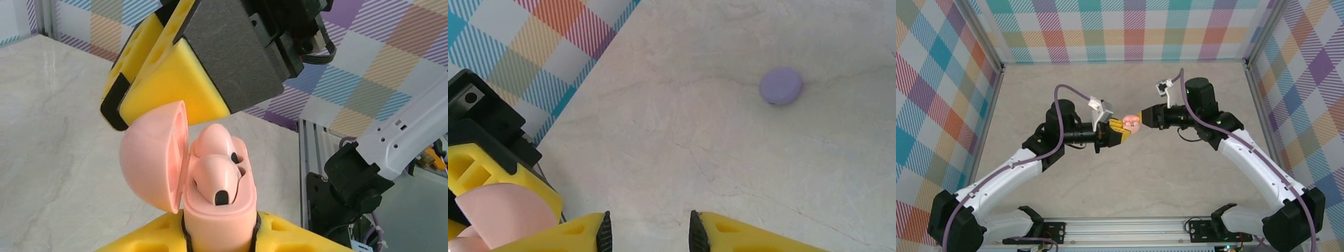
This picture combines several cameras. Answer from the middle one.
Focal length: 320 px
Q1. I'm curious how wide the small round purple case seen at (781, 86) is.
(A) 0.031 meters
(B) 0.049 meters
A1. (B)

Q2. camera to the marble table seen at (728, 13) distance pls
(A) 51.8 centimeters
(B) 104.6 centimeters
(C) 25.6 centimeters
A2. (A)

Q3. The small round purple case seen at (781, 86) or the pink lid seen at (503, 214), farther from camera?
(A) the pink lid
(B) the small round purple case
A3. (B)

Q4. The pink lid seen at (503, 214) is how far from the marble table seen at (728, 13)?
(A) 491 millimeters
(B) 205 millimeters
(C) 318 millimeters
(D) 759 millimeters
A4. (A)

